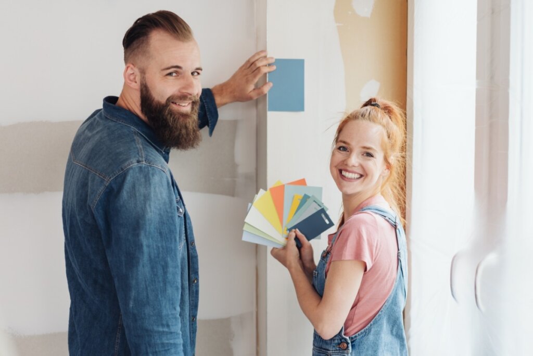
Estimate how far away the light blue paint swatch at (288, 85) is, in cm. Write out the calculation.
Opposite edges: (285, 58), (285, 111)
Real size ≈ 20.9 cm
Apparent size = 111 - 58 = 53 px
Focal length ≈ 470 px
Distance from the camera = focal length * real size / apparent size = 470 * 20.9 / 53 = 185.3 cm
